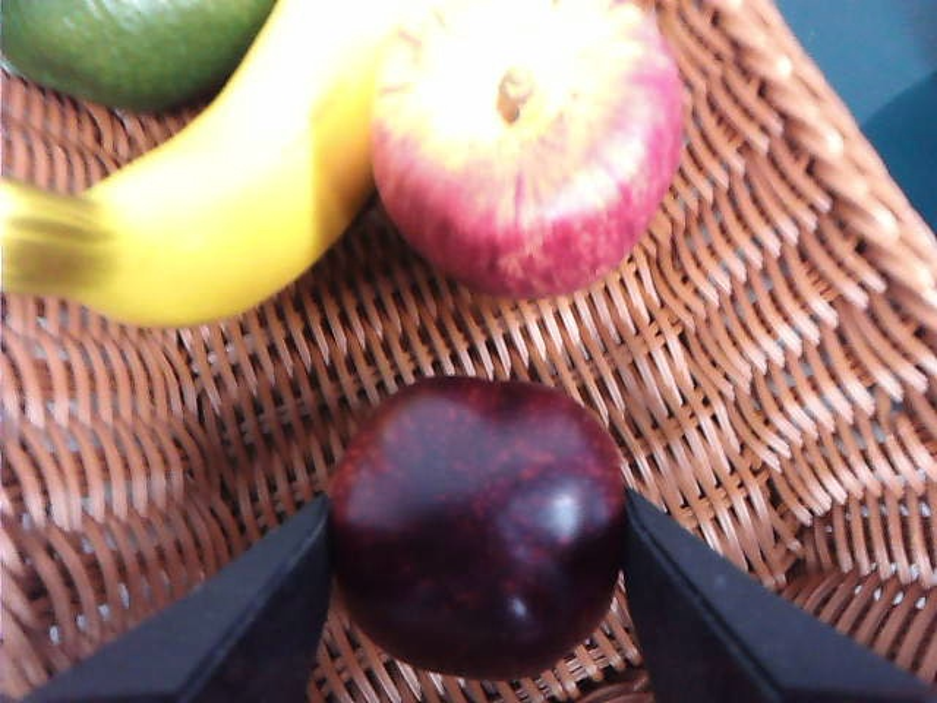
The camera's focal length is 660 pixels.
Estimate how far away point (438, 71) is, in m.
0.134
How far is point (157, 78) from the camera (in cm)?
16.8
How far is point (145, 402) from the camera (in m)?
0.163
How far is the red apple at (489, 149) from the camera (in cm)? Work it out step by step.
Actual size ≈ 6.3 cm
Edge pixels: (374, 149), (680, 149)
Size in the image = 680 - 374 = 306 px
Depth = focal length * actual size / size in the image = 660 * 6.3 / 306 = 13.6 cm
